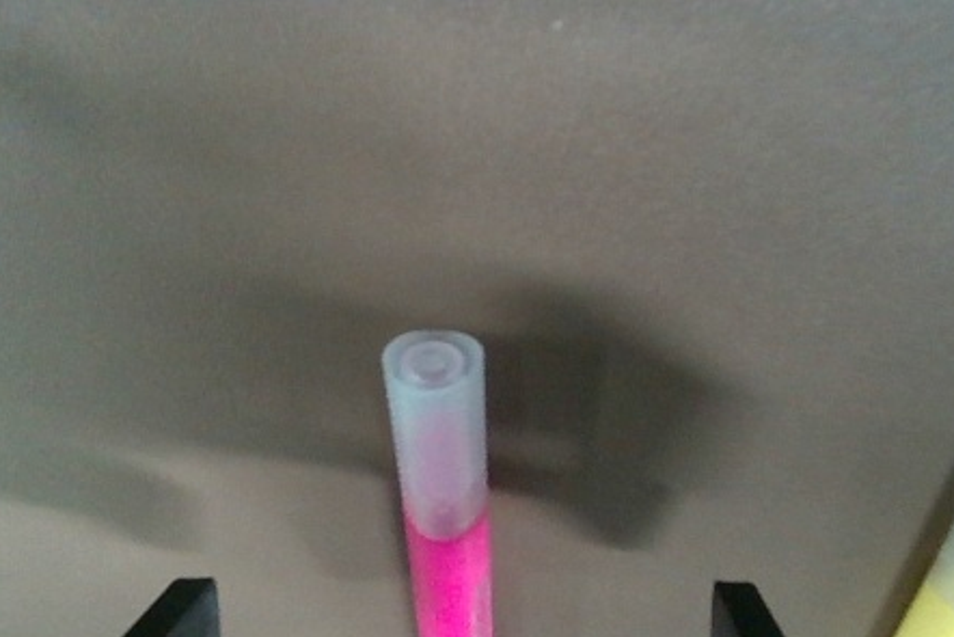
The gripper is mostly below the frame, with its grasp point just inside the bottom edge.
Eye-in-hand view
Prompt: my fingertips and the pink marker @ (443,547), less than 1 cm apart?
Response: No.

